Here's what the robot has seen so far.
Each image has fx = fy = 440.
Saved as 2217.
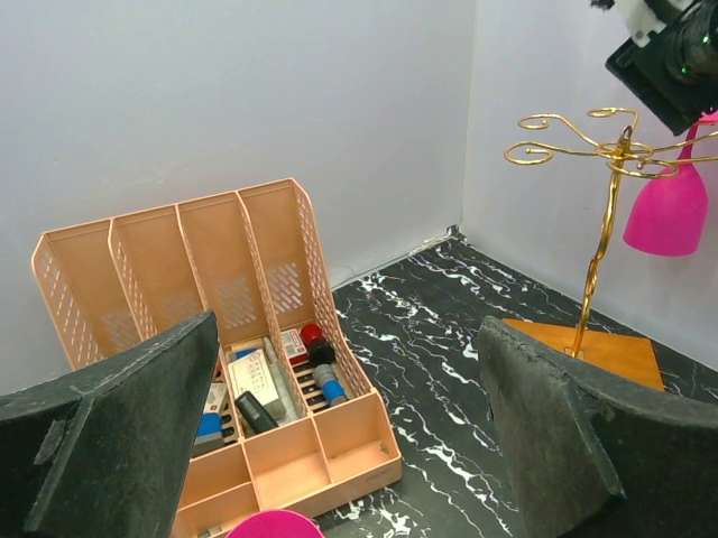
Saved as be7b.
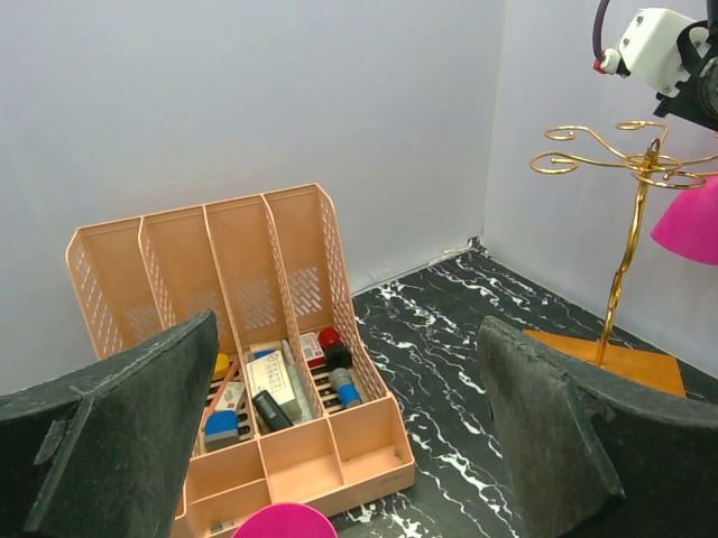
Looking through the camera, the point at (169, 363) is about 11.1 cm away.
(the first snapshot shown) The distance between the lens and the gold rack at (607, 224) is 50.4 cm.
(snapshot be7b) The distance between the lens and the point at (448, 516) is 48.0 cm.
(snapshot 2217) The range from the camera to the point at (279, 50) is 66.0 cm.
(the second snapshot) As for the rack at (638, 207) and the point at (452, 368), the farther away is the point at (452, 368).
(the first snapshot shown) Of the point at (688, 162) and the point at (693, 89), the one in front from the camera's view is the point at (693, 89).
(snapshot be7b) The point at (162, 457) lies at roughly 10.6 cm from the camera.
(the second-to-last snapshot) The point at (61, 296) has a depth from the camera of 52.9 cm.
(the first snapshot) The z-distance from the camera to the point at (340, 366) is 64.6 cm.
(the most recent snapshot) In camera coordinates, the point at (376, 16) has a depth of 70.4 cm.
